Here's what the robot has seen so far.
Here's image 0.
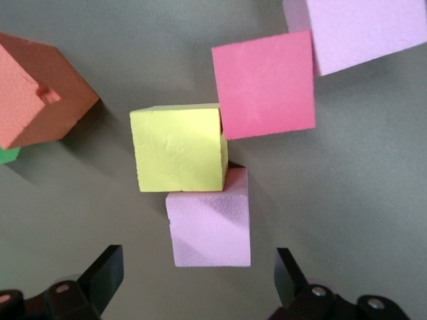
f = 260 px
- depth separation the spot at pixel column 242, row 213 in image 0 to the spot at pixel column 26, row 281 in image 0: 12 centimetres.
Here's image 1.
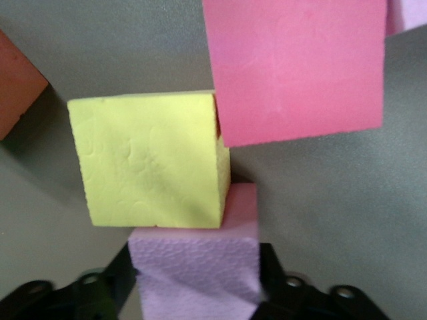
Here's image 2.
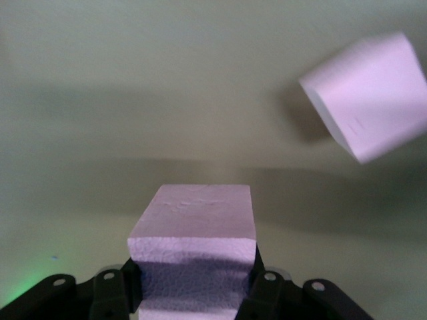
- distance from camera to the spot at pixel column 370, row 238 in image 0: 25 centimetres.
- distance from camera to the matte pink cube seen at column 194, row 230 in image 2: 12 centimetres.
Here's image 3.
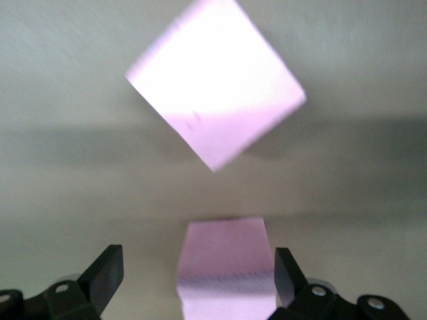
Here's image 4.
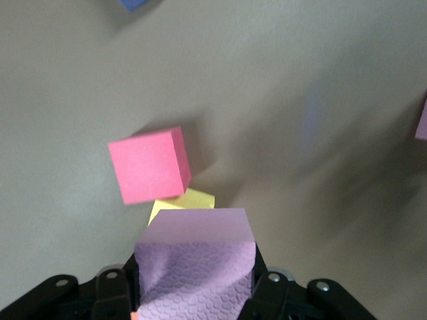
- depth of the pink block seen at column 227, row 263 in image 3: 16 centimetres.
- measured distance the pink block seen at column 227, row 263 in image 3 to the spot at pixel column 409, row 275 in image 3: 17 centimetres.
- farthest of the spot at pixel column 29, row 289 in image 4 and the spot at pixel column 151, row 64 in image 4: The spot at pixel column 29, row 289 in image 4.
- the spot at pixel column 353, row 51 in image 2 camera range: 22 centimetres.
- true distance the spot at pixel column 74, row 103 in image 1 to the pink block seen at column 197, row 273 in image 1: 9 centimetres.
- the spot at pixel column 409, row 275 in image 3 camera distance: 21 centimetres.
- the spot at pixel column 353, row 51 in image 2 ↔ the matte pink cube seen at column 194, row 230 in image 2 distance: 20 centimetres.
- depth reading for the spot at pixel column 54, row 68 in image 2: 24 centimetres.
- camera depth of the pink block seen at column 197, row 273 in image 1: 12 centimetres.
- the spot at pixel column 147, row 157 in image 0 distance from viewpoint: 18 centimetres.
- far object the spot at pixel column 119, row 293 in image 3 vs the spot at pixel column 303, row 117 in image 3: The spot at pixel column 119, row 293 in image 3.
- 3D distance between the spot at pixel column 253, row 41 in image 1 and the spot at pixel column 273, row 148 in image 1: 8 centimetres.
